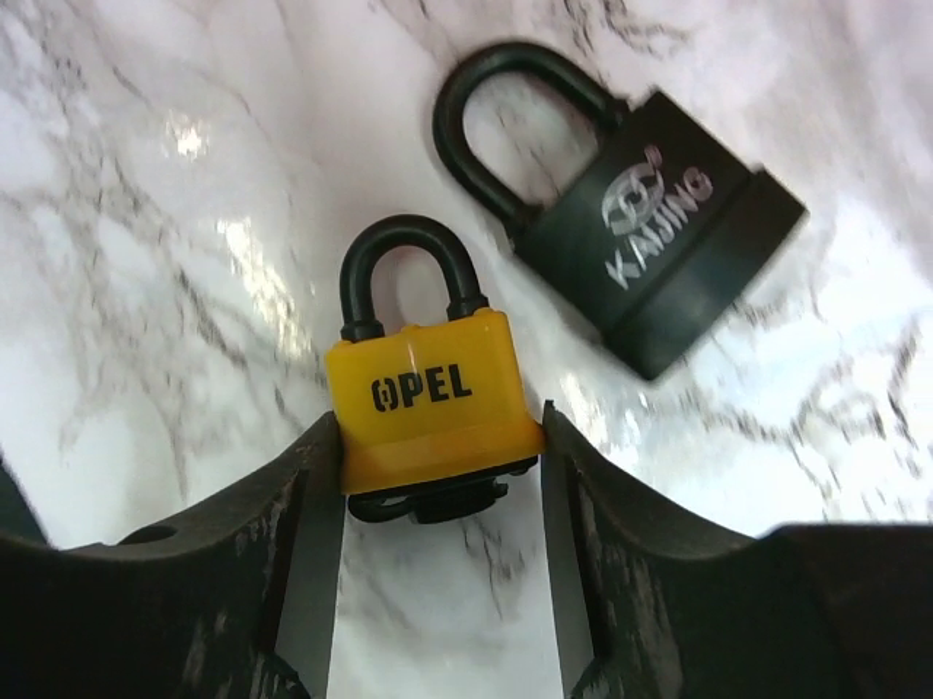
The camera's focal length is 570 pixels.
[request] Reading the picture upward from its lower edge, which comes last, the yellow padlock @ (423, 399) or the black padlock @ (658, 262)?
[reply] The black padlock.
[request] If the two objects switched spots, which would shift left in the camera's view, the black padlock @ (658, 262) or the yellow padlock @ (423, 399)?
[reply] The black padlock.
[request] If your gaze crosses the photo side to side and lands on the black padlock @ (658, 262) later than the yellow padlock @ (423, 399), which edge is it heading toward, right or left?
[reply] Right.
